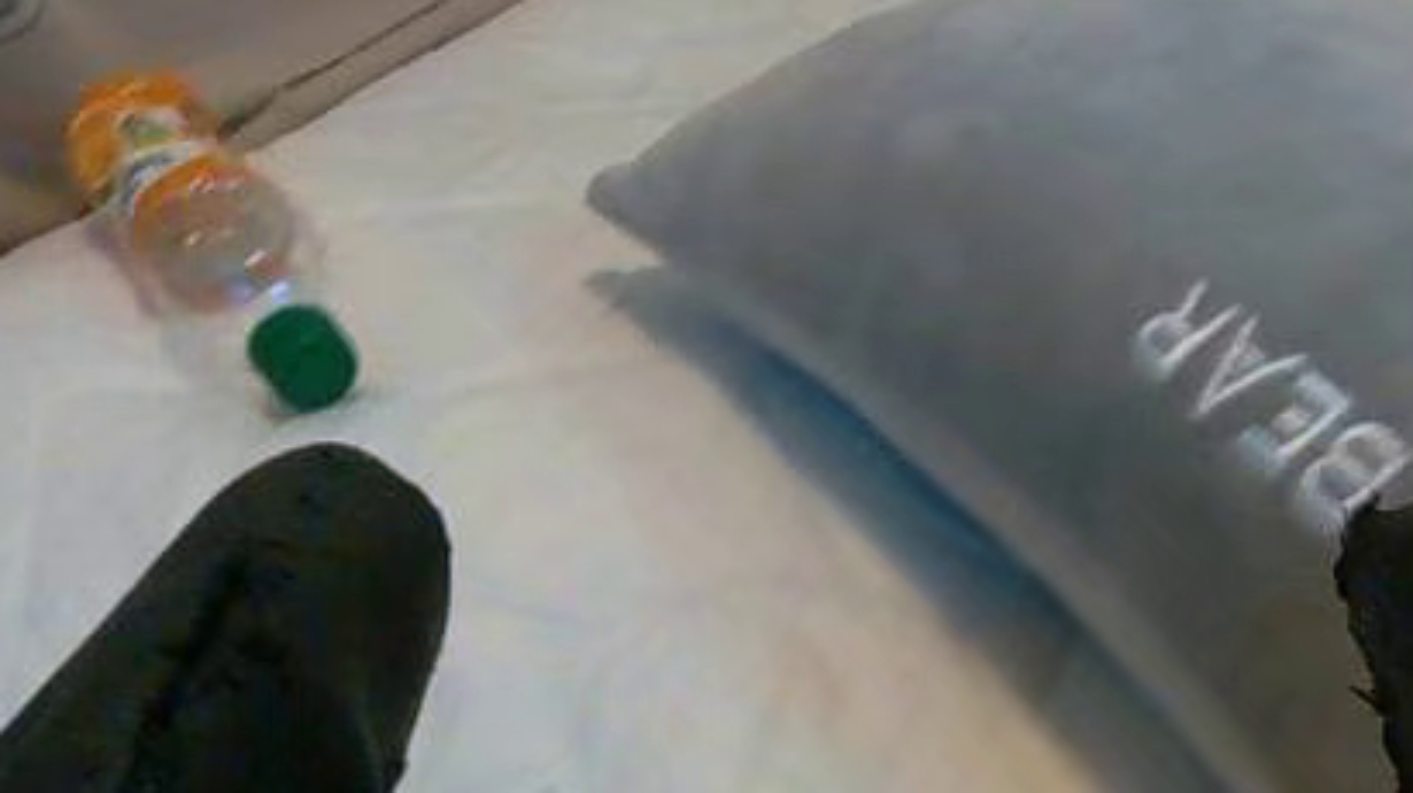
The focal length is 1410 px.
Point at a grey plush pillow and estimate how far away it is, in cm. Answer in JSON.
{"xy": [1183, 249], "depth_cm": 30.9}
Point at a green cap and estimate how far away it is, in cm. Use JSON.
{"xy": [301, 353], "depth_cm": 42.8}
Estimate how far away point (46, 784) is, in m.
0.06
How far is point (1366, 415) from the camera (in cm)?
26.9
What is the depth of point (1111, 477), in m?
0.30
